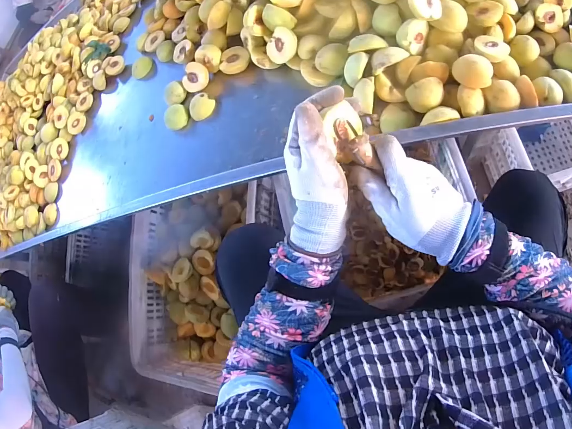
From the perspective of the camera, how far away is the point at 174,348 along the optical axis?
0.834 meters

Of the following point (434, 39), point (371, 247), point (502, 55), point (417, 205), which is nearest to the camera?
point (417, 205)

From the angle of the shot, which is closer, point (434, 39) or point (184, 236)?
point (434, 39)

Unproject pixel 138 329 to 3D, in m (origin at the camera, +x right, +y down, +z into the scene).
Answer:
(-0.386, 0.283, 0.758)

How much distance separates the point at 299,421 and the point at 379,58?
17.93 inches

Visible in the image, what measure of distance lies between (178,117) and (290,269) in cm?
44.6

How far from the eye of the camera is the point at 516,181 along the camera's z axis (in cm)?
39.6

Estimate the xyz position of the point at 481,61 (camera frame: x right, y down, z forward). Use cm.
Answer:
(26.4, -22.0, 37.5)

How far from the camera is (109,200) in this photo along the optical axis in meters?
0.687

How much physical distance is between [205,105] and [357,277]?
46.6cm

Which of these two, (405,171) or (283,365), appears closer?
(405,171)

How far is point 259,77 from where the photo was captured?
602mm

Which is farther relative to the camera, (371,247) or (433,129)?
(371,247)

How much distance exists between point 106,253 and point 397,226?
1071mm

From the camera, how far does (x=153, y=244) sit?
2.784 feet

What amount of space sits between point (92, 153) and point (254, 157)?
0.492 meters

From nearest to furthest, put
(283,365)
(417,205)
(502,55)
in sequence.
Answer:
(417,205), (283,365), (502,55)

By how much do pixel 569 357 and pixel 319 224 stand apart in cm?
27.5

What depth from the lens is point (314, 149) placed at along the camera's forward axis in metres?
0.287

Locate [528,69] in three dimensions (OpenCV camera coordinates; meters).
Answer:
(0.374, -0.240, 0.394)

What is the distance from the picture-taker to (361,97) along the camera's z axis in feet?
1.510

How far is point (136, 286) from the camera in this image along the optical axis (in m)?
0.770

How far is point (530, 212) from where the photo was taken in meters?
0.381
